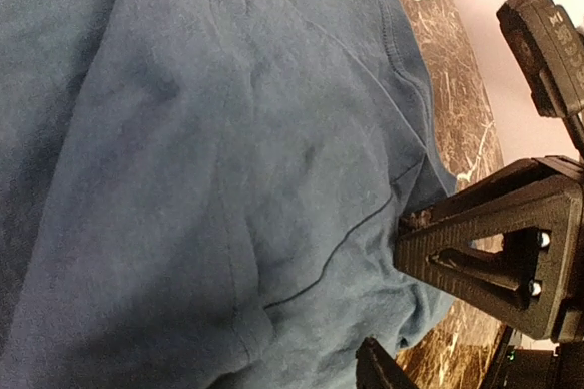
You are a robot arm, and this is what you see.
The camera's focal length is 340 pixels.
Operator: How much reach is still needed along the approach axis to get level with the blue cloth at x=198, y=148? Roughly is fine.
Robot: For the fingertips to be even with the blue cloth at x=198, y=148, the arm must advance 3 centimetres.
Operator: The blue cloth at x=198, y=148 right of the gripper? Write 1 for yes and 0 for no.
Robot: 0
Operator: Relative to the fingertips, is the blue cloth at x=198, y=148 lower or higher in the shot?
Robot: In the shot, the blue cloth at x=198, y=148 appears higher than the fingertips.
